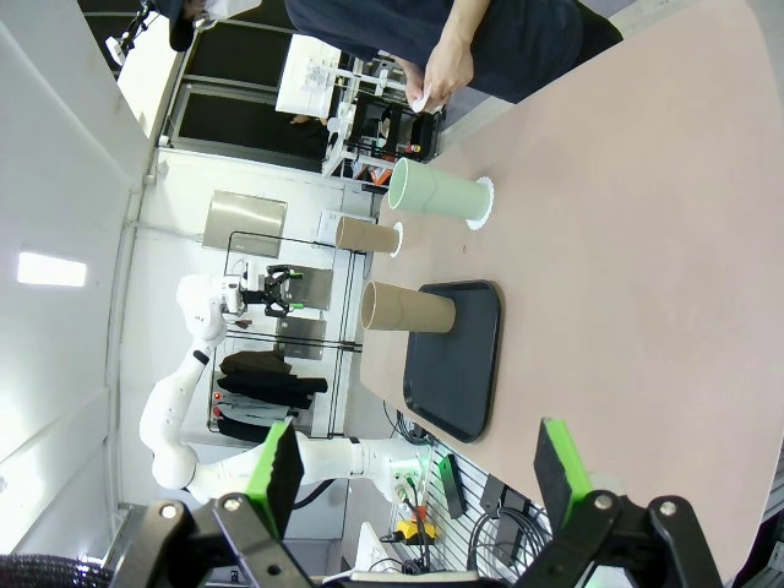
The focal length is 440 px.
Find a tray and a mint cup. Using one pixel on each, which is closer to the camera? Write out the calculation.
Tray: at (459, 360), depth ≈ 76.0 cm
Mint cup: at (435, 191), depth ≈ 68.6 cm
Comparison: 68.6 < 76.0
Closer: mint cup
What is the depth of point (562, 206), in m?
0.547
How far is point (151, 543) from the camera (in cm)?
8.0
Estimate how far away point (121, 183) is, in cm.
345.0
